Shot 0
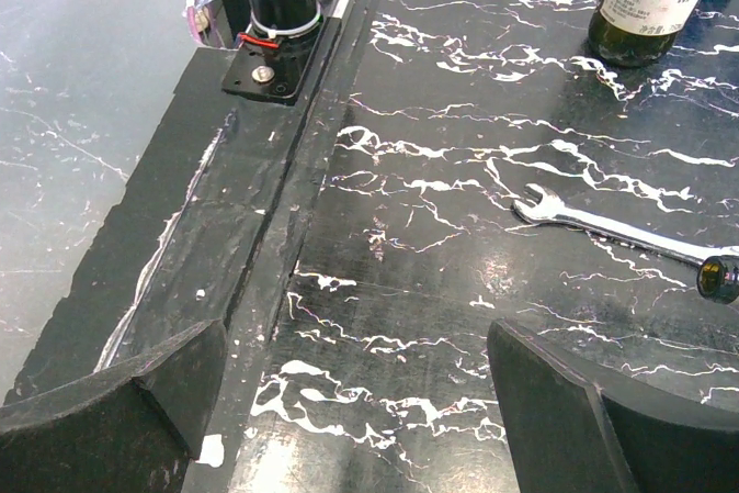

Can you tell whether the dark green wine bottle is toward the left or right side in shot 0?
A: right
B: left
A
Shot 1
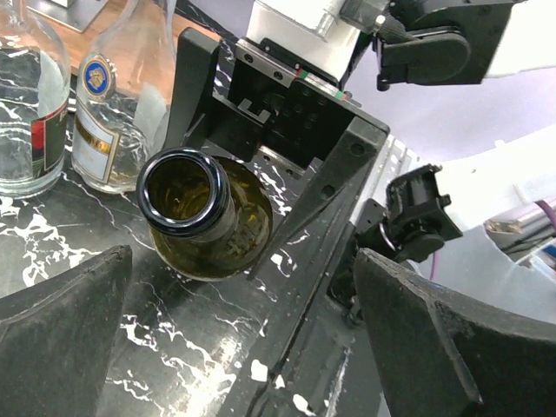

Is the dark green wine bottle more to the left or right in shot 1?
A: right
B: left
B
